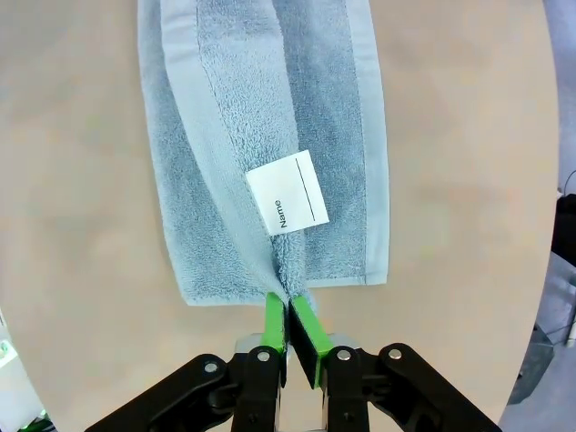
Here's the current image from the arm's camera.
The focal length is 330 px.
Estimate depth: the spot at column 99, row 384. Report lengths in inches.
Somewhere near 11.2 inches.
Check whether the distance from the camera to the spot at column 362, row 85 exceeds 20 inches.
nope
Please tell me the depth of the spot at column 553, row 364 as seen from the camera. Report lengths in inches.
The camera is 49.7 inches from the spot at column 553, row 364.
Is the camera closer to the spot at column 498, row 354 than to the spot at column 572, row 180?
yep
